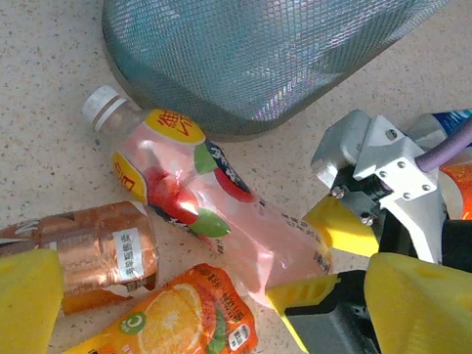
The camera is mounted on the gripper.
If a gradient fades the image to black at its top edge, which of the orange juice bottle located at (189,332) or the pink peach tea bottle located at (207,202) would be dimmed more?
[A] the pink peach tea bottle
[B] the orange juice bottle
[A] the pink peach tea bottle

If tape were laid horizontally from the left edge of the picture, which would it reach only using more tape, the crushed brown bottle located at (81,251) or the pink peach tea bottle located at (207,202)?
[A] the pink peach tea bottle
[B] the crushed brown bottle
[A] the pink peach tea bottle

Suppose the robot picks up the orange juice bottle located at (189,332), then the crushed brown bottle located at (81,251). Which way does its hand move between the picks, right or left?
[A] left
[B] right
[A] left

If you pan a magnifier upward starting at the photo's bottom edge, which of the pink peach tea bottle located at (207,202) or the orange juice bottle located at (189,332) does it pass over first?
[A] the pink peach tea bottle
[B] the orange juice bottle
[B] the orange juice bottle

